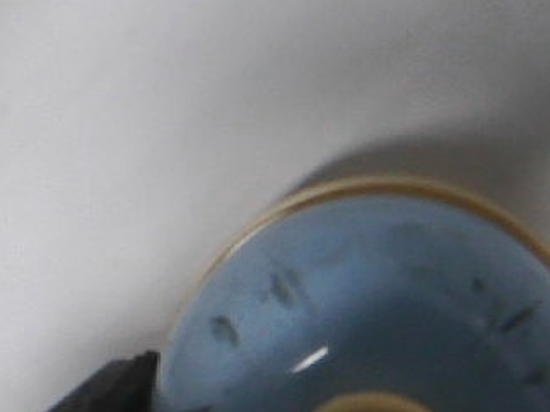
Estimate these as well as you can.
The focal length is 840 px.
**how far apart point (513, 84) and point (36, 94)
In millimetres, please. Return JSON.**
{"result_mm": 77}

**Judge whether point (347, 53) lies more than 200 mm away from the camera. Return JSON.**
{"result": false}

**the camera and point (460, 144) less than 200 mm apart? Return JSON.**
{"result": true}

